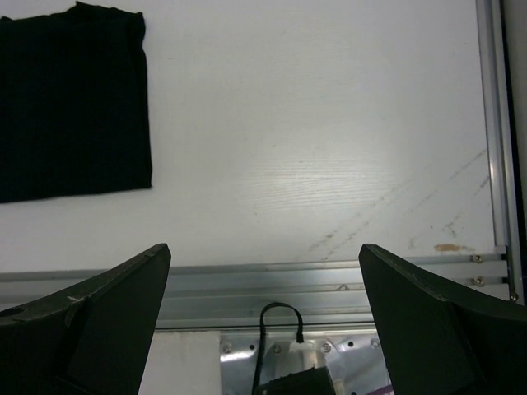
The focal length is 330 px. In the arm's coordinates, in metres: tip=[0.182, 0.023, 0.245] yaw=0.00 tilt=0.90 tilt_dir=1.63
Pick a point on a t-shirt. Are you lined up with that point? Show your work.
T-shirt: pixel (74, 102)
Going straight down, the gripper lands at: (280, 229)
Offset right in the image ≈ -0.265 m
Offset up in the image ≈ 0.165 m
Image right, in the arm's axes = (cos(yaw), sin(yaw)) = (cos(0.00), sin(0.00)) = (1.000, 0.000)
Image up, in the arm's axes = (-sin(yaw), cos(yaw)) = (0.000, 1.000)
Move = offset right × image right + offset up × image up = -0.265 × (1.000, 0.000) + 0.165 × (0.000, 1.000) = (-0.265, 0.165) m
Target = tip + move = (0.182, 0.023) + (-0.265, 0.165) = (-0.083, 0.188) m
Length of the move = √((-0.265)² + 0.165²) = 0.312 m
Lined up (within 0.02 m)? 0.312 ≥ 0.02, so no
